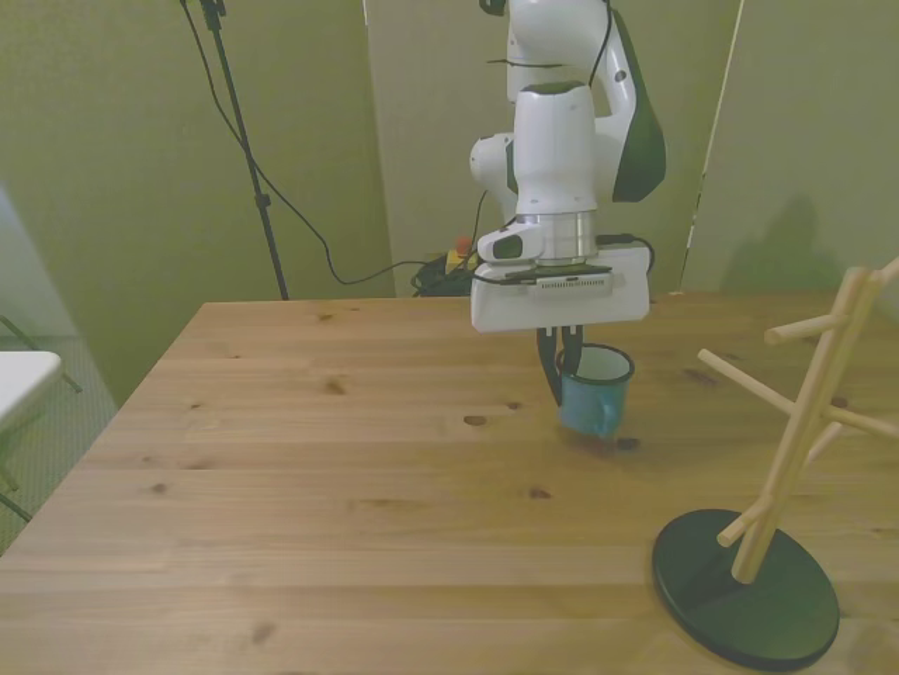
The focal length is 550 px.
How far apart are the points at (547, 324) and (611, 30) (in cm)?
37.0
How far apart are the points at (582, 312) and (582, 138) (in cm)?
18.2
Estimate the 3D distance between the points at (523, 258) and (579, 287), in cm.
7.7
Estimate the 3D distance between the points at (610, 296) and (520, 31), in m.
0.376
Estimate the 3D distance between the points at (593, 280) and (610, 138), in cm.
15.9
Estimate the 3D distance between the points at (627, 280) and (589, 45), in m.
0.308
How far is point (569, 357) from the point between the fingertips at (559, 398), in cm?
5.5
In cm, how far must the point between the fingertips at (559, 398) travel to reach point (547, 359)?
5.7
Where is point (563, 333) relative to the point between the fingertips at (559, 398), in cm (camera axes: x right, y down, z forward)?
-0.2, -7.7, -3.2
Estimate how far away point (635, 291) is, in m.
0.608
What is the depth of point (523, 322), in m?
0.614
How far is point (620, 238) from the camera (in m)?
0.607
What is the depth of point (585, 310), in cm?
61.2
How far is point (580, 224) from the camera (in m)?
0.565
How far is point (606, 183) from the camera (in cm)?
62.8
